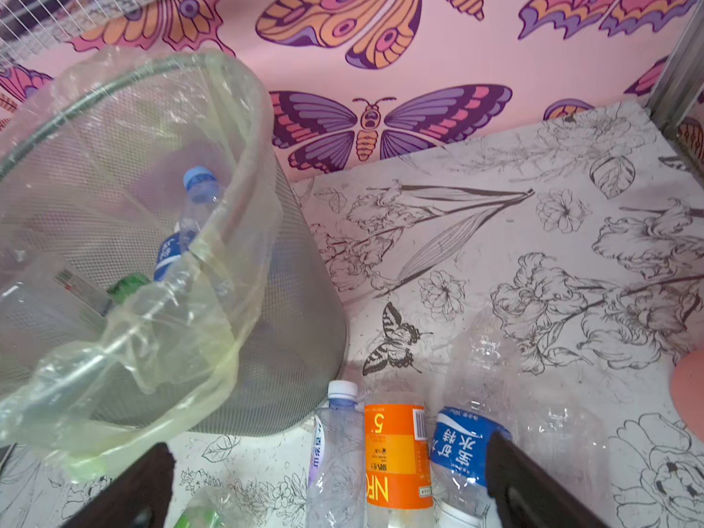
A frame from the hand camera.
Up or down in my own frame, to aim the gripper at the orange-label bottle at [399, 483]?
down
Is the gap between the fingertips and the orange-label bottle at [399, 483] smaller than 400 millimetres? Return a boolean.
true
